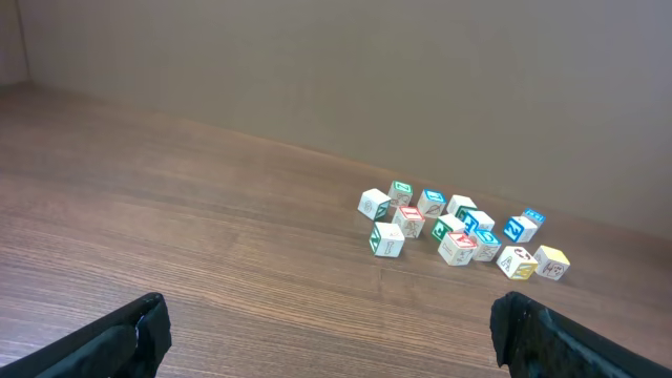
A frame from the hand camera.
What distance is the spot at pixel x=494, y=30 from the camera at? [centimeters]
51.7

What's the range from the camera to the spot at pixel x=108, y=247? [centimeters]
31.6

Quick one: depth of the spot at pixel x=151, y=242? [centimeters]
33.5

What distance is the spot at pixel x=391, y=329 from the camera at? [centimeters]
31.7

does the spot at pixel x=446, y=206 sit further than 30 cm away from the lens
Yes

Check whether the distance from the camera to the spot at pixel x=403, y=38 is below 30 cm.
No

